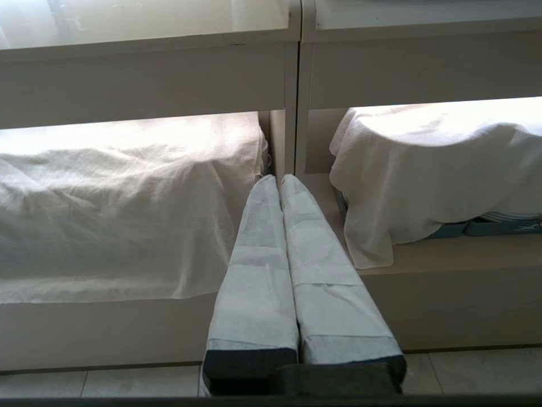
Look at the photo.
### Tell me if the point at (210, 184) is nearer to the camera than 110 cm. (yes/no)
yes

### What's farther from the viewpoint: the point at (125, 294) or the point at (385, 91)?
the point at (125, 294)

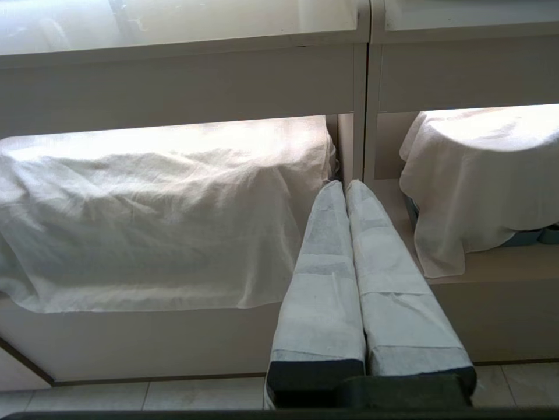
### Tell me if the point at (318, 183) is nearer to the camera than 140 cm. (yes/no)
yes

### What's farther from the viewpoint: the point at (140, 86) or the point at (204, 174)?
the point at (204, 174)

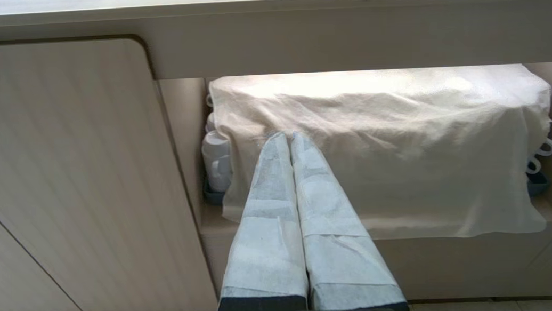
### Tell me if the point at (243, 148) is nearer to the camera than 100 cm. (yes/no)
yes

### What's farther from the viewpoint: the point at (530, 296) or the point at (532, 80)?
the point at (530, 296)

